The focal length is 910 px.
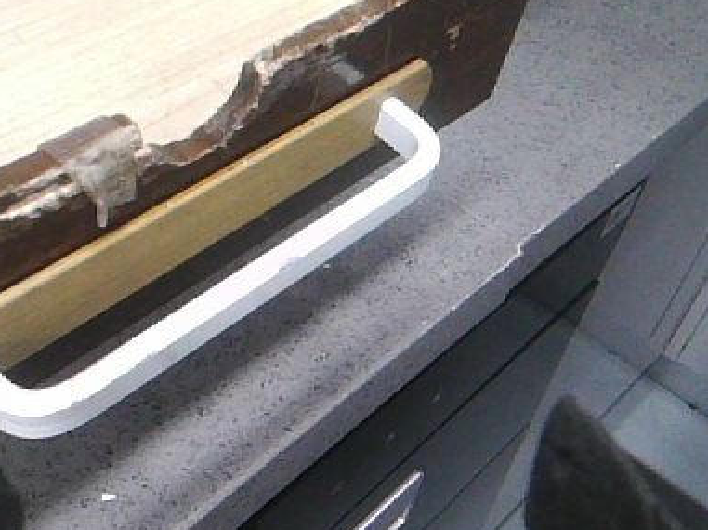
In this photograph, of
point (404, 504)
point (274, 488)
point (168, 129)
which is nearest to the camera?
point (168, 129)

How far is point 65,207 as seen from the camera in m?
0.22

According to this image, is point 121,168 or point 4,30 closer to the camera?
point 121,168

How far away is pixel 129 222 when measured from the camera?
0.24m

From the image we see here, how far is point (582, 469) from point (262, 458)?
0.943 ft

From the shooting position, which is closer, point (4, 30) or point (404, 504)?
point (4, 30)

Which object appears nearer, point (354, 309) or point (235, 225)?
point (235, 225)

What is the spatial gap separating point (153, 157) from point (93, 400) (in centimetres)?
6.4

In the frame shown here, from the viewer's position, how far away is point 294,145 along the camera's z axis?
269 millimetres

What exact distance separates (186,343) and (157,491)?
14.8cm

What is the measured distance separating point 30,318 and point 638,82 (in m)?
0.44

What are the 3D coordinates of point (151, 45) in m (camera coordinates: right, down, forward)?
(-0.078, -0.084, 0.347)

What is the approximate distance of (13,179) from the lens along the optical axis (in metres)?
0.21

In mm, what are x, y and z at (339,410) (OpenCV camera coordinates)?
(-7, 64, 401)

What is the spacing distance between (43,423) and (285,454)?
0.18 m

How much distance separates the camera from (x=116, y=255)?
236 millimetres

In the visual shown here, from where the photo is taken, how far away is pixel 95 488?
35.3cm

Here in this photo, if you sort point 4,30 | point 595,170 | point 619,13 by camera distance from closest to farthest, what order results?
point 4,30 → point 595,170 → point 619,13

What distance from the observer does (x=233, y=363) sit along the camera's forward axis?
0.40 meters

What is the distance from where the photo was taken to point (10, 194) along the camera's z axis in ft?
0.67

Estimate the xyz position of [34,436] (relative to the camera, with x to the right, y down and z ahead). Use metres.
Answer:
(-0.077, 0.041, 0.214)

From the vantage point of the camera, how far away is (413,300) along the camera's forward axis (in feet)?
1.43

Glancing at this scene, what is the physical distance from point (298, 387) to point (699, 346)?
38.04 inches
